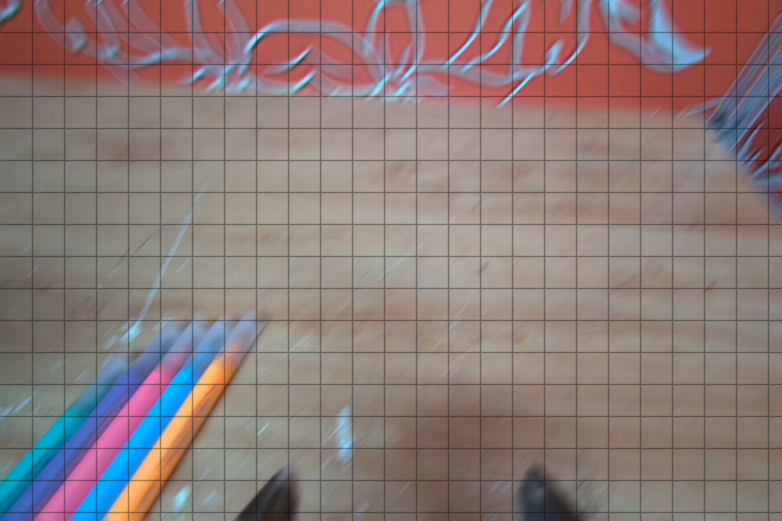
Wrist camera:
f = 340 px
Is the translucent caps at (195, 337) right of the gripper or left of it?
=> left
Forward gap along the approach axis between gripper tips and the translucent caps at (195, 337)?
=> approximately 13 centimetres
